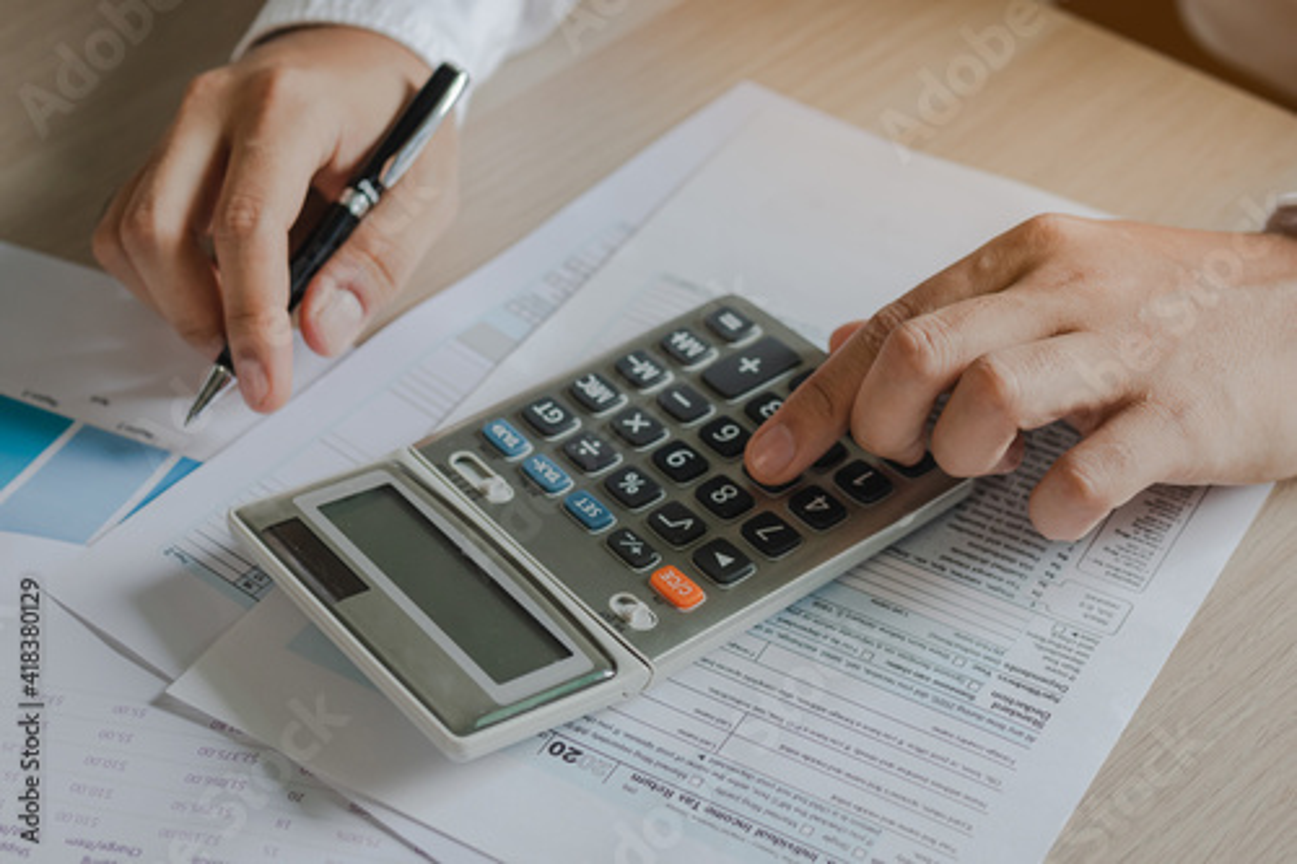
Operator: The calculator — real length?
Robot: ~16.6 cm
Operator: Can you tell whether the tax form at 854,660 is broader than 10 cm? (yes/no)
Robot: Yes
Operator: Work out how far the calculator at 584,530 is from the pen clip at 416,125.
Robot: ~16.1 cm
